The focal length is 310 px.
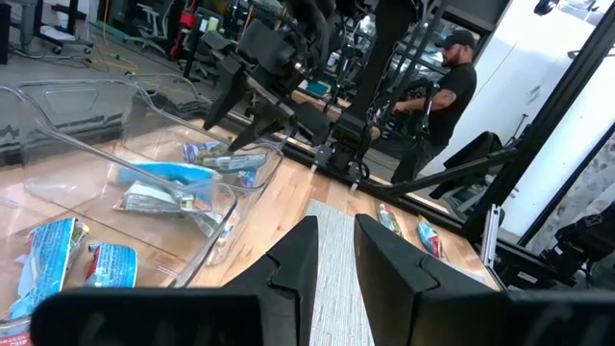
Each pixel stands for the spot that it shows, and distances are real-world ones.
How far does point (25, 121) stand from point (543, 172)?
3552 millimetres

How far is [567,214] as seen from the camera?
259.7 cm

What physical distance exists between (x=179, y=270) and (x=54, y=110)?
9.41 inches

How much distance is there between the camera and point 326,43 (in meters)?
0.362

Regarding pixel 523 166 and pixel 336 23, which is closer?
pixel 336 23

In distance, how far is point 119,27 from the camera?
4.354 meters

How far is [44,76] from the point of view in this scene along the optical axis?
2674 mm

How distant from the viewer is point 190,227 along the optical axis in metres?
0.371

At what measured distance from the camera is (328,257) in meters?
0.445

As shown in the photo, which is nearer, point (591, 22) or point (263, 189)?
point (263, 189)

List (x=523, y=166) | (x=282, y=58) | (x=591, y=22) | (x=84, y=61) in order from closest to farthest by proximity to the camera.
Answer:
(x=282, y=58) → (x=523, y=166) → (x=591, y=22) → (x=84, y=61)

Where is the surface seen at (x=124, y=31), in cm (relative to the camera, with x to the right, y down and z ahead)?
(-262.2, -205.0, 435.0)

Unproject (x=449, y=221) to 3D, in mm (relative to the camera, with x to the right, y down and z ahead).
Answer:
(349, 113, 778)

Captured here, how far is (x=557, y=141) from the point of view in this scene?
2.791 m

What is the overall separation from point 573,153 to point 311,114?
10.860 ft

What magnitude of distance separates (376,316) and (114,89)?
1.530ft

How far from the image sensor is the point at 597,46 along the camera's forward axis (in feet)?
1.906

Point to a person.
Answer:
[447, 86]
